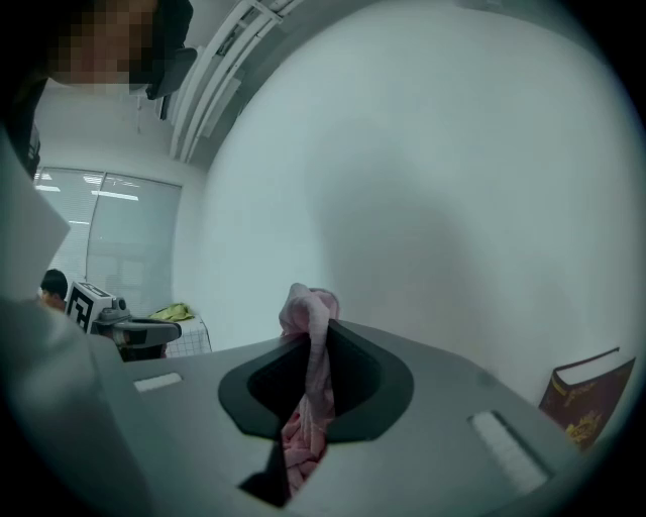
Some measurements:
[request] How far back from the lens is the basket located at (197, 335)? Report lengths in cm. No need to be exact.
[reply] 99
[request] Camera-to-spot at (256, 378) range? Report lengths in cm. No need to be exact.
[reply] 5
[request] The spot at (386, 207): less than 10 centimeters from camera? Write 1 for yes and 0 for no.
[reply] 0
